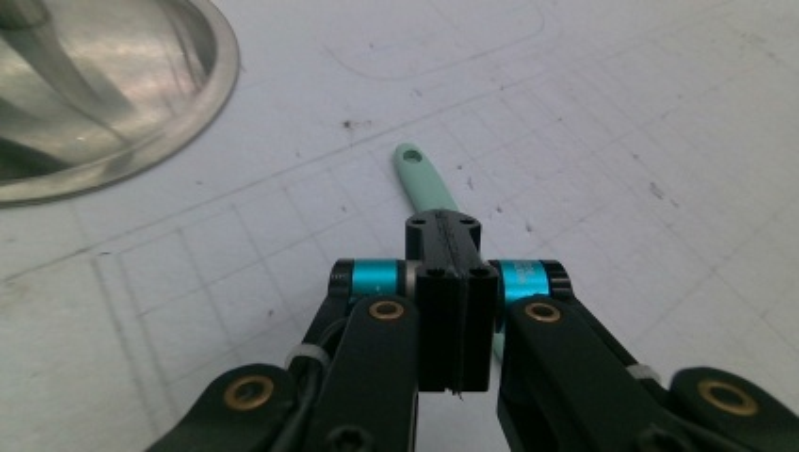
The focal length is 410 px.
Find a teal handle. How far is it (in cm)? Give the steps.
Pixel: (424, 189)
Opposite edges: (406, 190), (435, 173)
Size in the image = √((435 - 406)² + (190 - 173)²) = 34 px
Physical size ≈ 1.4 cm
Depth = focal length × physical size / size in the image = 410 × 1.4 / 34 = 16.9 cm
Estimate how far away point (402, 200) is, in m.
0.166
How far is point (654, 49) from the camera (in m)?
0.256
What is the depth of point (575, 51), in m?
0.241
